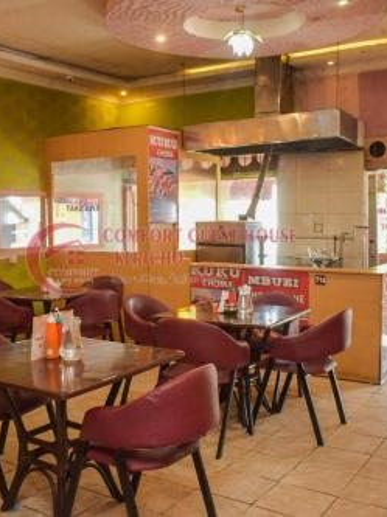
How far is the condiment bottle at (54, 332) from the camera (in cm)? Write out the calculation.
Edges: (54, 311), (52, 359)
True size ≈ 22.2 cm
Apparent size = √((54 − 52)² + (359 − 311)²) = 48 px
Focal length ≈ 590 px
Depth = focal length × true size / apparent size = 590 × 22.2 / 48 = 272.9 cm
